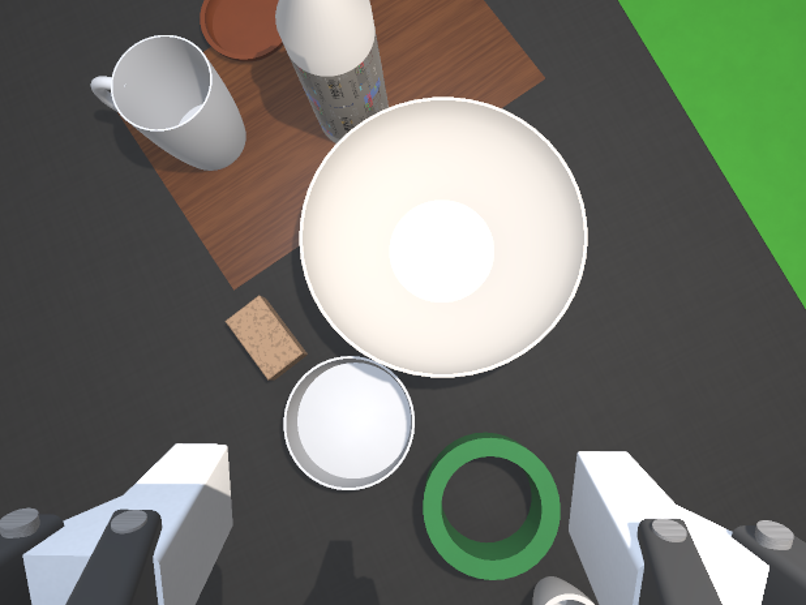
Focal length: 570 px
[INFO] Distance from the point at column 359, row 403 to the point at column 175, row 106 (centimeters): 31 cm
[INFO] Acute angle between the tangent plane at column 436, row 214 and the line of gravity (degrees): 90°
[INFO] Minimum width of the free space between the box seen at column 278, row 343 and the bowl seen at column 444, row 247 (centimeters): 5 cm
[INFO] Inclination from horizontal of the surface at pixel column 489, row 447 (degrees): 0°
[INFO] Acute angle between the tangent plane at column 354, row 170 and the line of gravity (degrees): 42°
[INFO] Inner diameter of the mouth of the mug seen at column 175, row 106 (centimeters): 8 cm
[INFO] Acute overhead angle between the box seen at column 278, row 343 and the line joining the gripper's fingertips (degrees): 51°
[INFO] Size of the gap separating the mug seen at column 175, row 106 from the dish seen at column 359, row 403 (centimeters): 20 cm
